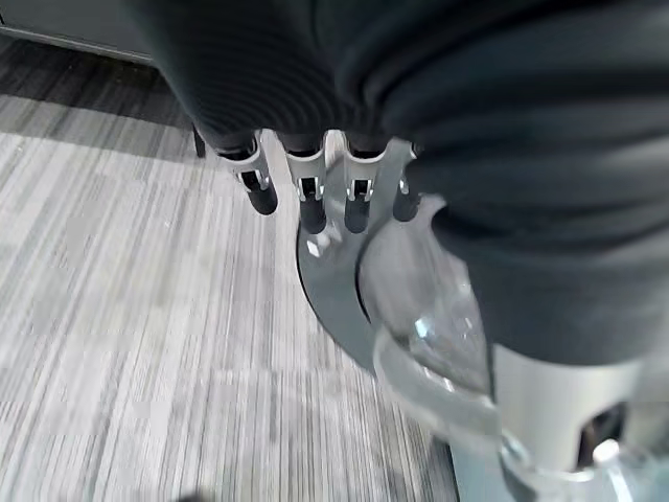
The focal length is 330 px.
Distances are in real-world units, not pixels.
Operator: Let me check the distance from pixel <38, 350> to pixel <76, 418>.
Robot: My estimate is 12.9 cm.
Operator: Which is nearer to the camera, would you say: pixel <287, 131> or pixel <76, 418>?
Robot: Going with pixel <287, 131>.
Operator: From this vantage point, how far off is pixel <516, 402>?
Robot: I'd estimate 8.2 cm.
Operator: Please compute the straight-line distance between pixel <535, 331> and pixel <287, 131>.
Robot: 7.4 cm
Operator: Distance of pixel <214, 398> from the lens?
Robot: Roughly 54.2 cm.
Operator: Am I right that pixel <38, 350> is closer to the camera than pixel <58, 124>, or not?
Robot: Yes
